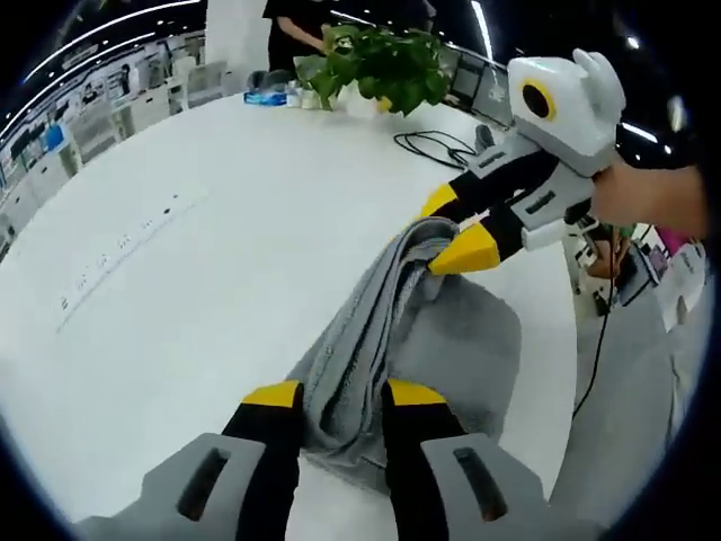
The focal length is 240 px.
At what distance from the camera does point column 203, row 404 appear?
5.2 inches
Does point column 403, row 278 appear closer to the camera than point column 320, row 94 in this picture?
yes
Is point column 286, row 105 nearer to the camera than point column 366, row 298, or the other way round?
point column 366, row 298
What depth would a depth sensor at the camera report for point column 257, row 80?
21.3 inches
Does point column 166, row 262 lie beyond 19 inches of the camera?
no
